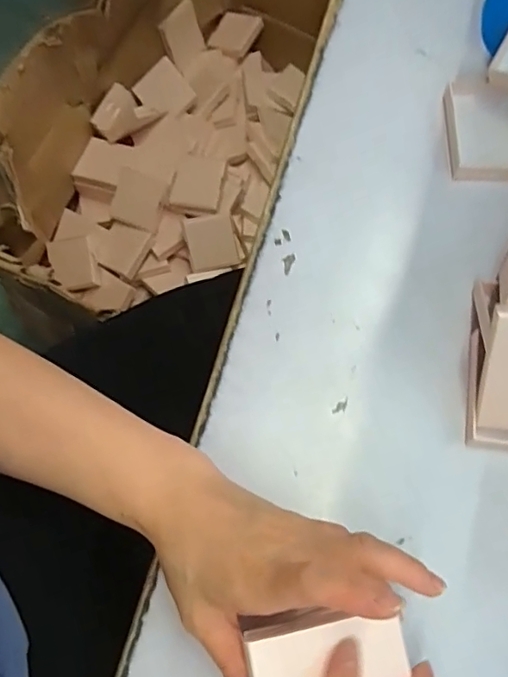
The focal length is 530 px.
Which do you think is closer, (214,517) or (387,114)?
(214,517)

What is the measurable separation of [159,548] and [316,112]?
0.332m

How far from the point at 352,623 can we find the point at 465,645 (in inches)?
3.78

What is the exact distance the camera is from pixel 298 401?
338mm

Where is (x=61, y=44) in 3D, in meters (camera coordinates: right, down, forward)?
(-0.252, -0.385, 0.830)

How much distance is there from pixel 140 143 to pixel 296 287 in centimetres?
68.1

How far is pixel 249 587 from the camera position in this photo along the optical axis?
234mm

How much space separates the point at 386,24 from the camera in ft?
1.491

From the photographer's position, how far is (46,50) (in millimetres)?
809

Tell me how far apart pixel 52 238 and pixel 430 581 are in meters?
0.850

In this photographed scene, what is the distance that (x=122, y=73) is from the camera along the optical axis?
38.70 inches

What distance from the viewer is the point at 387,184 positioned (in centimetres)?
39.9

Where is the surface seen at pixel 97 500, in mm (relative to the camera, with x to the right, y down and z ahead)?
(-80, 85, 276)

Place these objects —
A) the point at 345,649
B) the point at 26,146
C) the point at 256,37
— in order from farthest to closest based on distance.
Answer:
1. the point at 256,37
2. the point at 26,146
3. the point at 345,649

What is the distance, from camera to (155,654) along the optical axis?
282 millimetres

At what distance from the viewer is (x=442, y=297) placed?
1.174 ft

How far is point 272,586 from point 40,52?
795 mm

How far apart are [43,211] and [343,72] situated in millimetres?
622

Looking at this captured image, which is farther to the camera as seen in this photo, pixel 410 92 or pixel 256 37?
pixel 256 37

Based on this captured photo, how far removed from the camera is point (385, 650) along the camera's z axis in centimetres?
23.9

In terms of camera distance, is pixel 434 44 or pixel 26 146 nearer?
pixel 434 44

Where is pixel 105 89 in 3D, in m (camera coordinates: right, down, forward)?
(-0.234, -0.393, 0.982)

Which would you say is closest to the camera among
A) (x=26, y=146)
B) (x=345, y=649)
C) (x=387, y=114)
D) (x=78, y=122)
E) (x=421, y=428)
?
(x=345, y=649)
